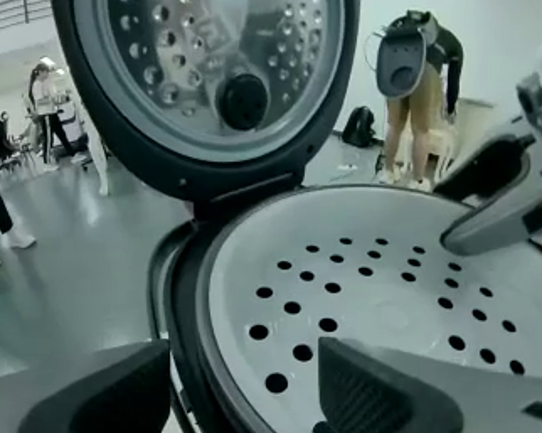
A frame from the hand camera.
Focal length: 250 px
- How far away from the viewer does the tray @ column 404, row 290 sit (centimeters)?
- Somewhere near 14.6 cm.
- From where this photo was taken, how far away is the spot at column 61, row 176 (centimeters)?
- That's 254.4 cm.
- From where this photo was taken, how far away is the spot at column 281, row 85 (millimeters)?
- Roughly 213 mm.
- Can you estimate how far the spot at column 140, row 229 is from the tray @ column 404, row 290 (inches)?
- It's about 66.2 in.
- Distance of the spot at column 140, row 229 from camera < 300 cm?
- yes
